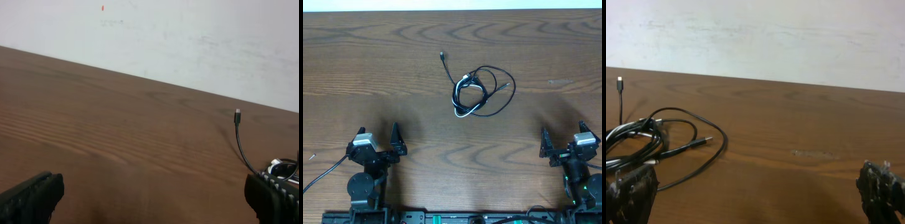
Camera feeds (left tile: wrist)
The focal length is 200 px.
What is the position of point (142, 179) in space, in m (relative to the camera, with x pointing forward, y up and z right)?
(0.299, -0.100, -0.009)

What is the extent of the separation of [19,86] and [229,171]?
46.1 cm

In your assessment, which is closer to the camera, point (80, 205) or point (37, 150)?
point (80, 205)

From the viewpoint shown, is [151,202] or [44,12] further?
[44,12]

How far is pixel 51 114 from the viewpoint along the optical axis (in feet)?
1.27

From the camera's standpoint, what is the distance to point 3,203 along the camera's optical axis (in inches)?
2.60

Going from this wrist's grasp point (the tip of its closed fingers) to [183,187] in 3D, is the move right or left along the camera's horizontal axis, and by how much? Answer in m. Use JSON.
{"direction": "right", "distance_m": 0.050}

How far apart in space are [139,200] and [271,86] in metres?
0.53

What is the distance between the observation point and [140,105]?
1.563ft

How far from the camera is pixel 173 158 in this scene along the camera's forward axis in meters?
0.35

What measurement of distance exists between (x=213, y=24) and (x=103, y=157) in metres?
0.43

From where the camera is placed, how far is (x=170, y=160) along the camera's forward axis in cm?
34.3

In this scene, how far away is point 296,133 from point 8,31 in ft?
2.77

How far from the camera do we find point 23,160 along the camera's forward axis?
0.29 metres

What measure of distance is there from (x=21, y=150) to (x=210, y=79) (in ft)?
1.64

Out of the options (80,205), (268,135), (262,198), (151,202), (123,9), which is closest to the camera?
(262,198)

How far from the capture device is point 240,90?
23.80 inches

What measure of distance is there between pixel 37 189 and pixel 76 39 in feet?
1.89

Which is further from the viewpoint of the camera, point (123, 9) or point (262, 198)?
point (123, 9)

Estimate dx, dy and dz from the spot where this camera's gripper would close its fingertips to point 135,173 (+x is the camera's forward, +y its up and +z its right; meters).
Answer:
(0.210, -0.059, -0.023)

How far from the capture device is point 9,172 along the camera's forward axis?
0.27 m

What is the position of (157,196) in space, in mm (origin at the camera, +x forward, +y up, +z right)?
(280, -117, 11)

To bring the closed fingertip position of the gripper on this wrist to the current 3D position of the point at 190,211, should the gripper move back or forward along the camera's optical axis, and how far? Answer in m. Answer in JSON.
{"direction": "forward", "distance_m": 0.173}

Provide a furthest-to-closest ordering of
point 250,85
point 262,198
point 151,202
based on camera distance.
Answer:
point 250,85
point 151,202
point 262,198

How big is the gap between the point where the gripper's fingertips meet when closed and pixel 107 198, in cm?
19.4

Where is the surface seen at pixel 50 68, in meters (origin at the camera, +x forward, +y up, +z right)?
(0.550, 0.116, -0.265)

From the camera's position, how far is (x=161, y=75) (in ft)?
2.00
